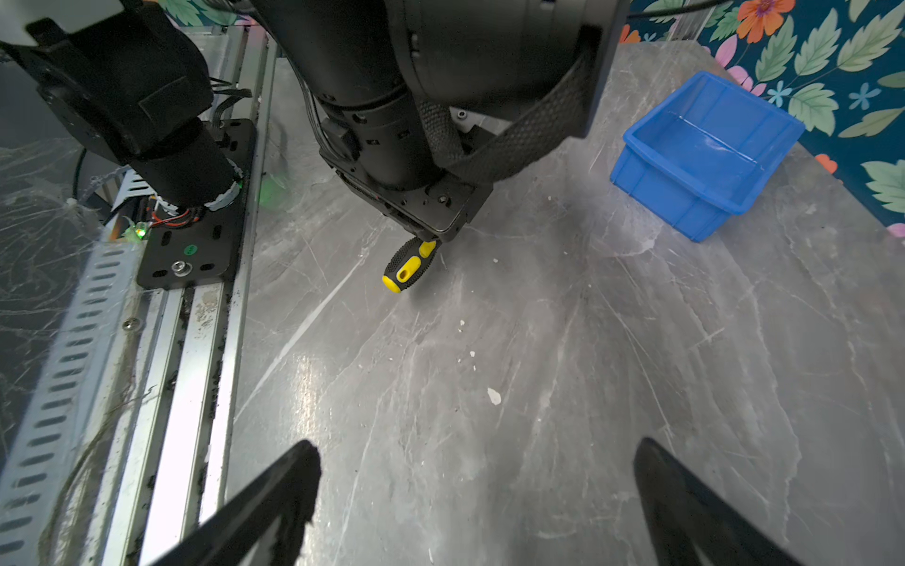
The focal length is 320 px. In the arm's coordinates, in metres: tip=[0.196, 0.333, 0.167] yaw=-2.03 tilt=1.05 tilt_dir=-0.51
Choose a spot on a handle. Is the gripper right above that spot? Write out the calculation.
Handle: at (409, 267)
Spot straight below the gripper: (444, 477)
Offset right in the picture ≈ -0.034 m
Offset up in the picture ≈ 0.132 m
Picture right, in the arm's axes = (cos(yaw), sin(yaw)) = (cos(-2.03), sin(-2.03)) = (-0.443, -0.896)
Picture up, in the arm's axes = (-sin(yaw), cos(yaw)) = (0.896, -0.443)
Move = offset right × picture right + offset up × picture up = -0.034 × (-0.443, -0.896) + 0.132 × (0.896, -0.443) = (0.133, -0.028) m
Goal = tip + move = (0.196, 0.333) + (0.133, -0.028) = (0.329, 0.305) m
Length of the move = √(0.133² + (-0.028)²) = 0.136 m
Lined up (within 0.02 m)? 0.136 ≥ 0.02, so no
